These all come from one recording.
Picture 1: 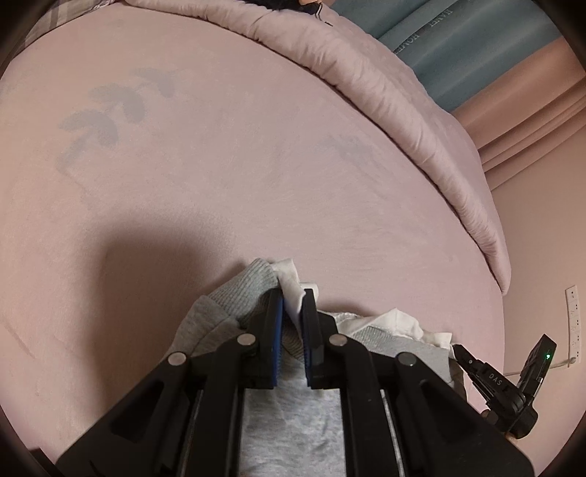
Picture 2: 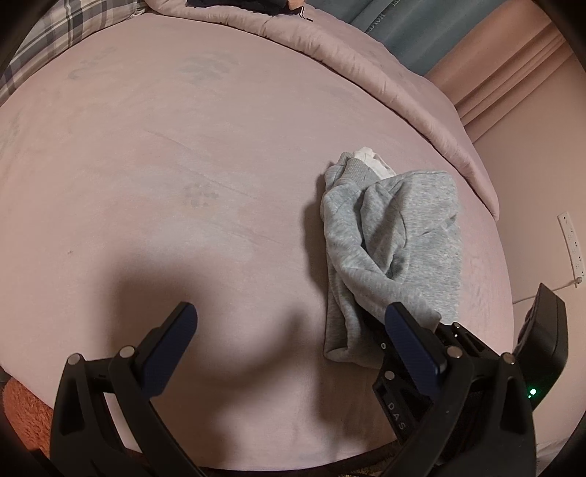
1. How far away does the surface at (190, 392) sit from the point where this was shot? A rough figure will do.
approximately 121 millimetres
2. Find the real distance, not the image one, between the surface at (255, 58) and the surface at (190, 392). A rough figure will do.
approximately 520 millimetres
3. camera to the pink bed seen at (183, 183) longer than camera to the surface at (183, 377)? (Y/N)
Y
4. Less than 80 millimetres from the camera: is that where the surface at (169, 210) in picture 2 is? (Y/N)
N
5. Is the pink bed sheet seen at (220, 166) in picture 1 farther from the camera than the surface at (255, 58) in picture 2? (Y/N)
N
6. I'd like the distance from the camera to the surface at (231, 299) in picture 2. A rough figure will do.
approximately 164 millimetres
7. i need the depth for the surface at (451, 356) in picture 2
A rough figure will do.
approximately 61 millimetres
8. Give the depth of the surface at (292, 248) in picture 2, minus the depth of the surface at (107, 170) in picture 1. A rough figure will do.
96 millimetres
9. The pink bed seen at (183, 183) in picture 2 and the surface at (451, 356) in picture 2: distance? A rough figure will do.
approximately 221 millimetres
